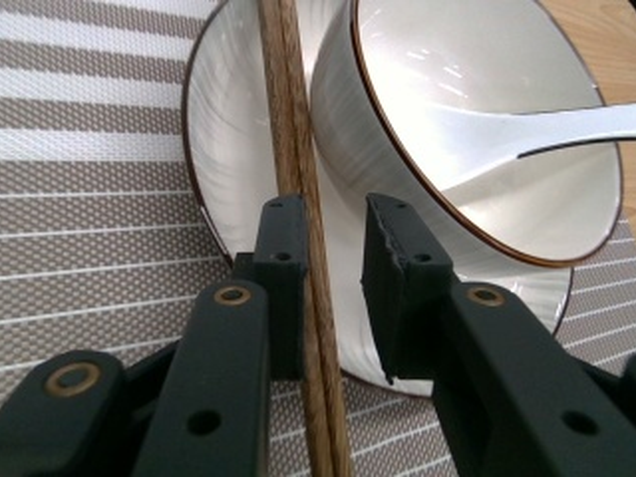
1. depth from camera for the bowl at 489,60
17.6 centimeters.
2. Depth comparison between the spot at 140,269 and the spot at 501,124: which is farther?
The spot at 501,124.
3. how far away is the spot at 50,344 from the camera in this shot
12.1 centimeters.
